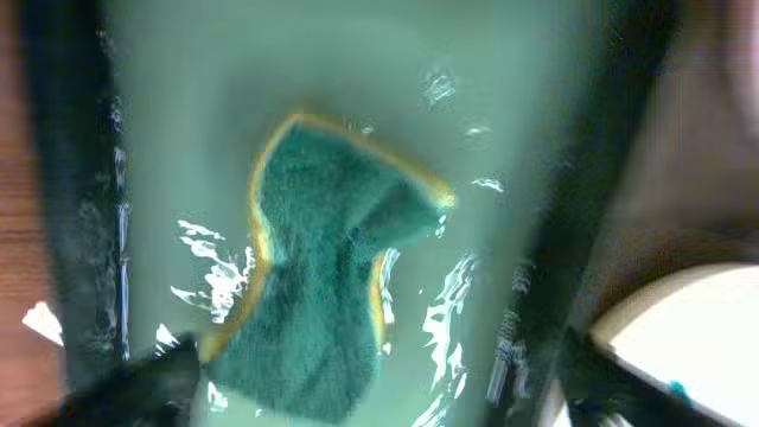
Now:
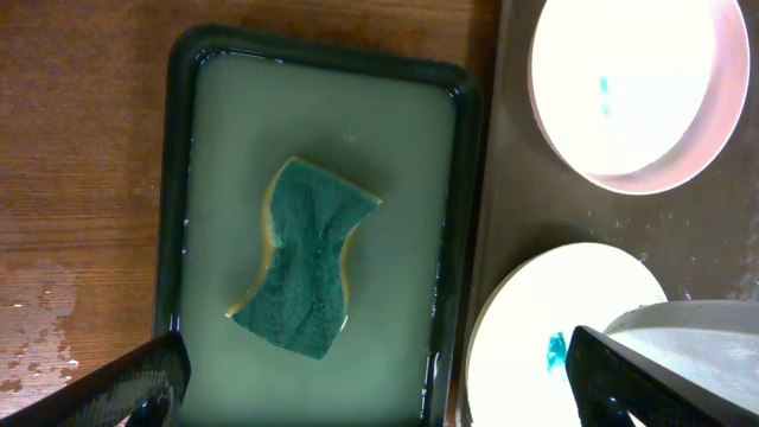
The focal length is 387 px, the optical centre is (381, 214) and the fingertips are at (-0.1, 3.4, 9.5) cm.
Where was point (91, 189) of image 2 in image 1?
out of view
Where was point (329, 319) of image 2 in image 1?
[353, 373]
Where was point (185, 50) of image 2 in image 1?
out of view
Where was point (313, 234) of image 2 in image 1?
[332, 247]
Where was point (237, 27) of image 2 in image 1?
out of view
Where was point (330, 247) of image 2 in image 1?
[354, 270]
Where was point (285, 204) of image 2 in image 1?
[284, 203]
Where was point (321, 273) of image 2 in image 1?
[342, 308]
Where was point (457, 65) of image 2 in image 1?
out of view
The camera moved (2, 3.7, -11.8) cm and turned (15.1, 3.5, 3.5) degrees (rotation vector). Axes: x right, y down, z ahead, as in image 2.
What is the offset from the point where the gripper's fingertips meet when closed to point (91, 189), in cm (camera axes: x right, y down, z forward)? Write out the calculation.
Match in image 1: out of view, so can't triangulate
Estimated depth: about 24.7 cm
Right of the camera: about -18.8 cm
Down from the camera: about -1.6 cm
Offset = (right, down, depth) - fingertips = (-18.8, -1.6, 24.7) - (-0.1, 3.4, 9.5) = (-18.7, -5.0, 15.2) cm
Between the fingers? no
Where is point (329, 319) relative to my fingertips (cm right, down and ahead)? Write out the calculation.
Match in image 1: (353, 373)
Lens distortion: small
Without the rotation = (353, 373) rotated by (-15.1, -3.5, -3.5) degrees = (337, 514)
Parallax in y = 514 - 319 = 195 px
Pixels from centre = 514 - 214 = 300 px
Depth = (focal length * move down - pixels from centre * move ahead) / parallax = (387 * 3.7 - 300 * (-11.8)) / 195 = (1431.9 - (-3540)) / 195 = 4971.9 / 195 = 25.5 cm
Right of the camera = (x - centre x) * depth / focal length = (329 - 381) * 25.5 / 387 = -3.4 cm
Down from the camera = (y - centre y) * depth / focal length = (319 - 214) * 25.5 / 387 = 6.9 cm
Offset = (right, down, depth) - fingertips = (-3.4, 6.9, 25.5) - (-0.1, 3.4, 9.5) = (-3.3, 3.5, 16.0) cm
Between the fingers? no
